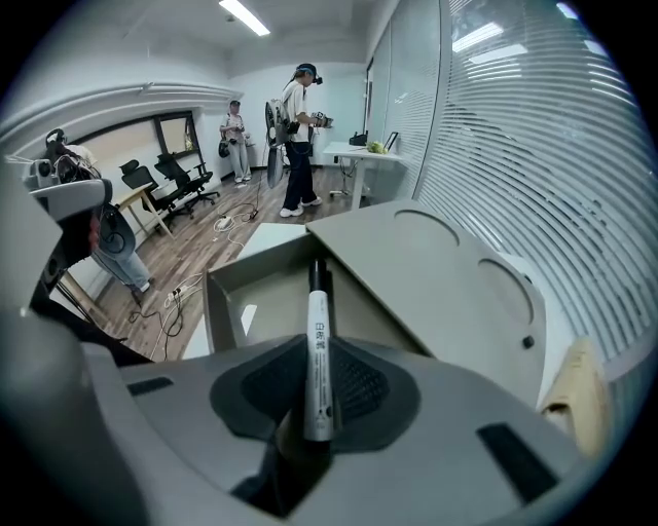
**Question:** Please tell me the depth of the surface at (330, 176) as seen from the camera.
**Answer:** The depth is 2.98 m.

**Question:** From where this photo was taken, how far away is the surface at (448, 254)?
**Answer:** 0.13 m from the camera.

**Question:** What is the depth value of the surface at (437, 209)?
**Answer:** Somewhere near 0.64 m.

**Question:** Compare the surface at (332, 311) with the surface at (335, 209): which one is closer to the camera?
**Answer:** Should be the surface at (332, 311).

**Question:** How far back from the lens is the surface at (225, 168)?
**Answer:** It's roughly 2.87 m from the lens.

